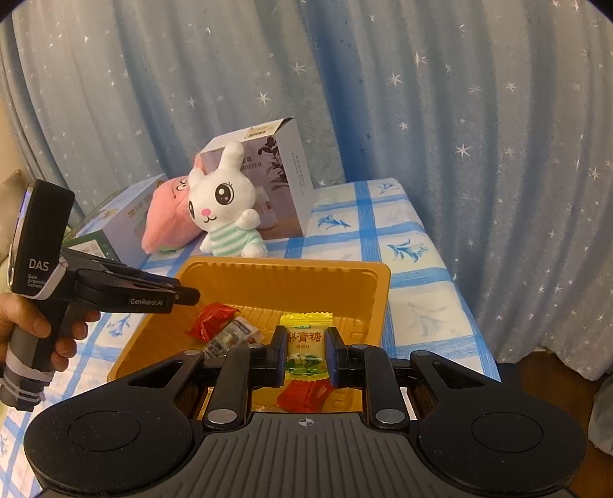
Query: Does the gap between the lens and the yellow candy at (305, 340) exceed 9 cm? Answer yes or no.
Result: Yes.
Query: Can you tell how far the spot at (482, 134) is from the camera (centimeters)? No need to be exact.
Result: Roughly 44 cm.
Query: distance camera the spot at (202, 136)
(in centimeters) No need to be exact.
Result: Roughly 67 cm.
